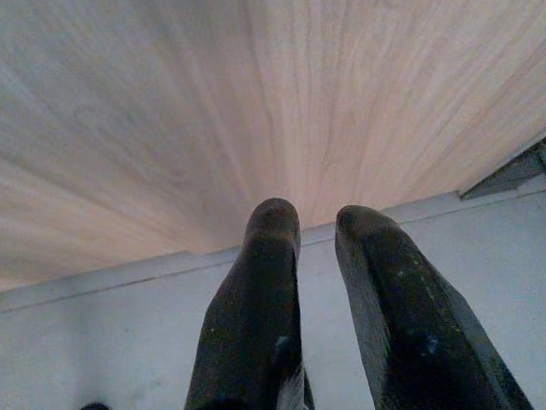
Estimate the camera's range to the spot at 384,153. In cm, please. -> 38.2cm.
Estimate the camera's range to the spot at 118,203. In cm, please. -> 35.8cm.
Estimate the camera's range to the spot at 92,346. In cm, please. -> 66.1cm.
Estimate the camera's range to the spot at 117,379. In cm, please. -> 64.6cm.
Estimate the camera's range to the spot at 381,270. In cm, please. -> 6.7cm.
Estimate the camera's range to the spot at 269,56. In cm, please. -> 19.6cm.
